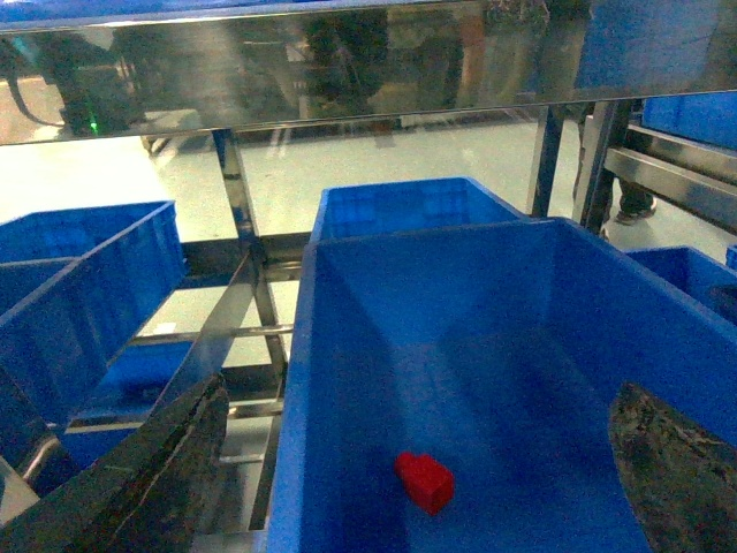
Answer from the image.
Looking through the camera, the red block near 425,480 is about 41.2 cm away.
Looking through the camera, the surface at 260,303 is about 105.6 cm away.
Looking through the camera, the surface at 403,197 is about 102.1 cm away.
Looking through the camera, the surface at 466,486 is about 44.2 cm away.
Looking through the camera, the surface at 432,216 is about 103.8 cm away.
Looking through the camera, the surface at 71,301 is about 59.1 cm away.
